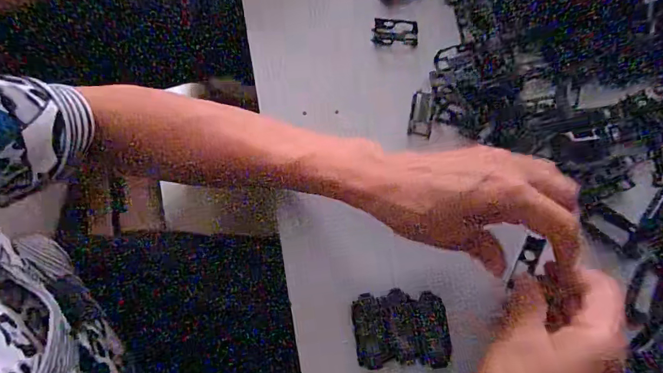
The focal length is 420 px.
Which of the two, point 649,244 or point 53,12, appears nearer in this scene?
point 649,244

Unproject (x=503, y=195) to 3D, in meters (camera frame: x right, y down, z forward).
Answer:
(0.097, 0.005, 0.241)

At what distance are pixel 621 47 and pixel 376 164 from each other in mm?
253

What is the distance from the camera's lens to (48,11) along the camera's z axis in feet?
1.598

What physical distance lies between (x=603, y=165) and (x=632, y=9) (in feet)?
0.453

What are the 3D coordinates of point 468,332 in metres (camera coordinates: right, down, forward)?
(0.098, 0.104, 0.303)

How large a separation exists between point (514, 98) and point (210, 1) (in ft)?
1.239

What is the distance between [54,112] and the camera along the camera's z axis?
10.17 inches

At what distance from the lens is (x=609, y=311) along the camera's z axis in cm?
24.4

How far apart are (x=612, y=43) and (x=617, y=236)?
162mm

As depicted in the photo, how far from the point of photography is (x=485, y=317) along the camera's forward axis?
300 mm

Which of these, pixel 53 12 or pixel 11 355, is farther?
pixel 53 12

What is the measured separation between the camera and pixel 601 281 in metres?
0.259

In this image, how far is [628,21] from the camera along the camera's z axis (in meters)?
0.356

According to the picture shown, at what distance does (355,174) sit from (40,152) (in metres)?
0.189

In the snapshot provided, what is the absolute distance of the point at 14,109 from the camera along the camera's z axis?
0.235 metres

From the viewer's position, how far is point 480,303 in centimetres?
30.2

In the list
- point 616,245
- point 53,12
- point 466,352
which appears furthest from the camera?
point 53,12

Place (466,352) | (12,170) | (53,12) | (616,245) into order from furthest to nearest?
(53,12)
(616,245)
(466,352)
(12,170)

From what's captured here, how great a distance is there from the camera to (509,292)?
295mm

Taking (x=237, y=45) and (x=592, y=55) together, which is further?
(x=237, y=45)

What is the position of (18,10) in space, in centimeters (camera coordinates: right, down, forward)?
(-35.0, -19.6, 47.4)

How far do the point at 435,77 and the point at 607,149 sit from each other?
5.85 inches
